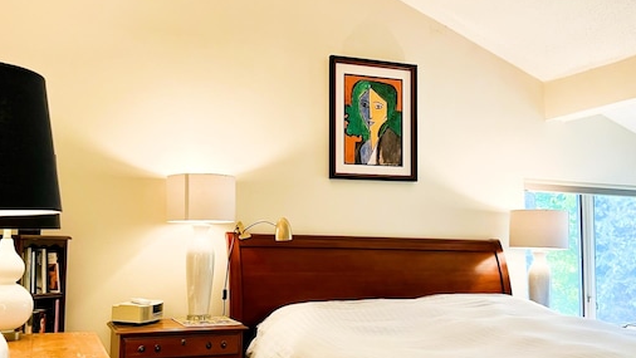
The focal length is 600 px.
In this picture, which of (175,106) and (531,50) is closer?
(175,106)

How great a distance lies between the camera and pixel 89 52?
3.41 metres

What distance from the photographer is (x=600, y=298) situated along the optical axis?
16.3 feet

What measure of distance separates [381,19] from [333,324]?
227 cm

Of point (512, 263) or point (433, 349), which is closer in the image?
point (433, 349)

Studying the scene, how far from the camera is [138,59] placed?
3.52 meters

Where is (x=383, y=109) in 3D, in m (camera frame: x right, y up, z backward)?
(0.45, 0.47, -4.16)

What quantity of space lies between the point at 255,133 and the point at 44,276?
1501 mm

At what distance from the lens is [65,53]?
3352 mm

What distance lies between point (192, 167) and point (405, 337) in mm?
1620

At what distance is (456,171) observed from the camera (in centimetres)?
438

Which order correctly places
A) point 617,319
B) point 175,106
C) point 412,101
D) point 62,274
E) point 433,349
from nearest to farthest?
1. point 433,349
2. point 62,274
3. point 175,106
4. point 412,101
5. point 617,319

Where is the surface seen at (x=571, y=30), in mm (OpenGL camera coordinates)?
(1652, 968, -4019)

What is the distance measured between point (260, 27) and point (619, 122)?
123 inches

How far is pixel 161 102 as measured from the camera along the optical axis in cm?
355

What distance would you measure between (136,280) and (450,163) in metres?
2.31

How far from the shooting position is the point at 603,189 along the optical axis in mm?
4971

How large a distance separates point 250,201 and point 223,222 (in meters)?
0.28

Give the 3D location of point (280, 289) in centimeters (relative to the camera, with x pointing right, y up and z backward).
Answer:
(-22, -67, -360)

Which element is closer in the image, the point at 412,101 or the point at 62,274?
the point at 62,274

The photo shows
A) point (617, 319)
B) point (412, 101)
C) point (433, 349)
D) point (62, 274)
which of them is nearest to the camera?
point (433, 349)

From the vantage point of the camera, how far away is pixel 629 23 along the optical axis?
3754 millimetres

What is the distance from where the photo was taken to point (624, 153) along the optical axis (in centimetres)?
508
